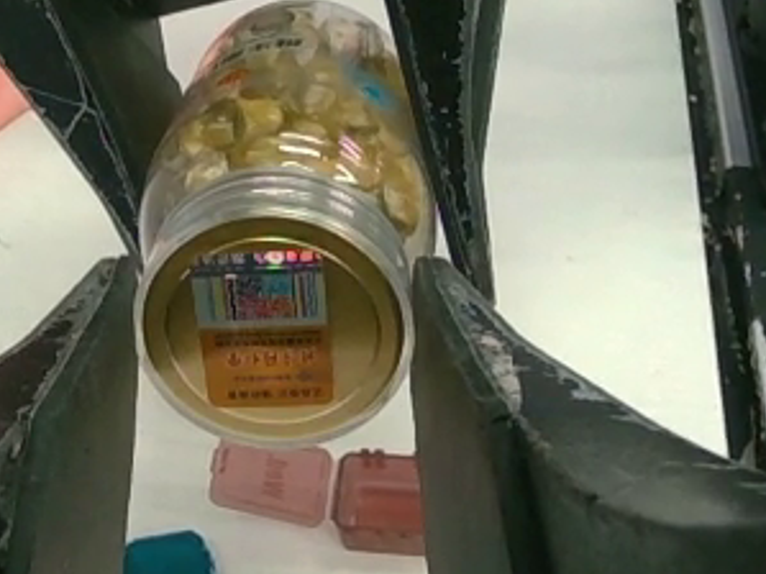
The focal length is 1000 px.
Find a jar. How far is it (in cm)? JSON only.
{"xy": [285, 208], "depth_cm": 13.6}
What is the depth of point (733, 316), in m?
0.38
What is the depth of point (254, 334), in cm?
14.1
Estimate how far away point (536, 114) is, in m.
0.46
